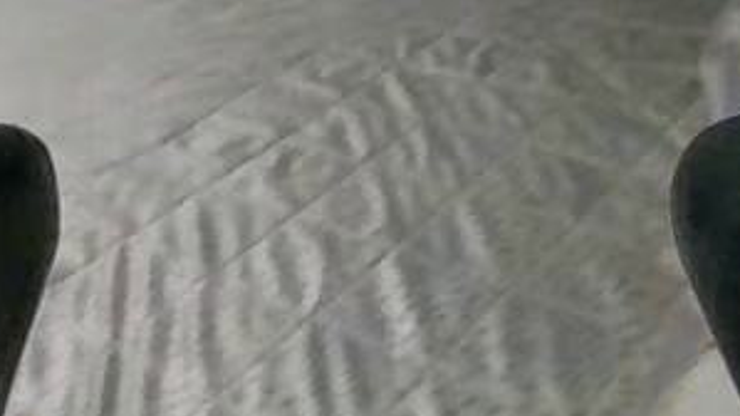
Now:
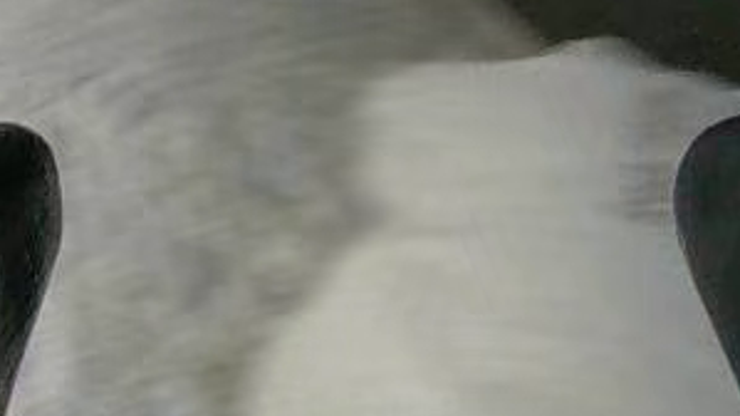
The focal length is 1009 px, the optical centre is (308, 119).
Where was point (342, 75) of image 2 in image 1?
[668, 25]
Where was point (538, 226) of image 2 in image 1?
out of view
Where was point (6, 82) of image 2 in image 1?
[361, 46]
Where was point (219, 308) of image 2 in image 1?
[609, 212]
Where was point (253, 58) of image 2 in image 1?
[579, 15]
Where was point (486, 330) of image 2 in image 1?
out of view
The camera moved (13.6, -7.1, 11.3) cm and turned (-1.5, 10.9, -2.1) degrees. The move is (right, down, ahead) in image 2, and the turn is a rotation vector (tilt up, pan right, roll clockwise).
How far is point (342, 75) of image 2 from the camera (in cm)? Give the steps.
In image 1: (668, 25)
Lens distortion: small
With the camera's turn undone = (668, 25) rotated by (1.5, -10.9, 2.1) degrees = (467, 13)
Parallax in x = 467 - 342 = 125 px
Pixels from centre = 467 - 308 = 159 px
Depth = (focal length * move right - pixels from centre * move ahead) / parallax = (1009 * 13.6 - 159 * 11.3) / 125 = (13722.4 - 1796.7) / 125 = 11925.7 / 125 = 95.4 cm
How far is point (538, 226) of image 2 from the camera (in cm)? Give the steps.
In image 1: out of view, so can't triangulate
Estimated depth ~ 49.1 cm
